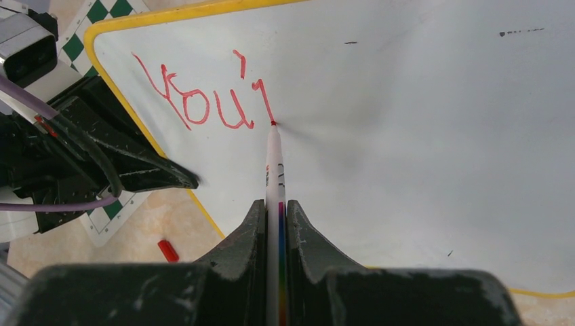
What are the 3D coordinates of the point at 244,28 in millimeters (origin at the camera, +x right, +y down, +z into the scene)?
(-23, -71, 153)

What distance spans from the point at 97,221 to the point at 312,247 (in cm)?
52.4

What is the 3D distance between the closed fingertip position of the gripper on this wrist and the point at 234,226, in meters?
0.17

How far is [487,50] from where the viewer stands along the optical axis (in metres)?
0.13

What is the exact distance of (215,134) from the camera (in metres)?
0.22

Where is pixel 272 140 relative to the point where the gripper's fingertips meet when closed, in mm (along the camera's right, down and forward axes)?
(-5, -35, 29)

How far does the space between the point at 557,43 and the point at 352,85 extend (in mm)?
85

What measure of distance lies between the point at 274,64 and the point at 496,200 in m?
0.16

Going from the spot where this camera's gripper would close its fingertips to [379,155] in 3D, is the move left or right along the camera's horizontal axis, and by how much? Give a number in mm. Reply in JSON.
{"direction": "right", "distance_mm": 61}

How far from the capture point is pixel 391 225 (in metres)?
0.23

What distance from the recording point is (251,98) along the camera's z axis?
0.18 meters

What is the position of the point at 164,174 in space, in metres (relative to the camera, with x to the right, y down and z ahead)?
(-0.113, 0.009, 0.268)

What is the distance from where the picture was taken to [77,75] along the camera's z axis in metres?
0.26

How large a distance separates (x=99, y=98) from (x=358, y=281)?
28.3cm

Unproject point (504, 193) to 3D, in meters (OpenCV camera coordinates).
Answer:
(0.134, 0.018, 0.179)

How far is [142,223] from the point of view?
45.6 centimetres

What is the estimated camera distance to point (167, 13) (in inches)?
6.25

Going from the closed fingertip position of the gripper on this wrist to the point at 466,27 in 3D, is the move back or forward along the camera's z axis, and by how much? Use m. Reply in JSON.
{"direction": "back", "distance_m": 0.025}

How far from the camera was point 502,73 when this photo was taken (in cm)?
13.2

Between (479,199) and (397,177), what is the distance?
5.4 centimetres

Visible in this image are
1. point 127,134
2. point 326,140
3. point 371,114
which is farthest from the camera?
point 127,134

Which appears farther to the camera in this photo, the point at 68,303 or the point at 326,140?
the point at 326,140

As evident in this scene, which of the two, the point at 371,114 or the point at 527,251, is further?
the point at 527,251

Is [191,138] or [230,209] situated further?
[230,209]

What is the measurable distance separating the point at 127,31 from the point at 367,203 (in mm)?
196

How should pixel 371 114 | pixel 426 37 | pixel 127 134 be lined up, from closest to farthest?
pixel 426 37, pixel 371 114, pixel 127 134

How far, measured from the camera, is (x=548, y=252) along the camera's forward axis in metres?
0.21
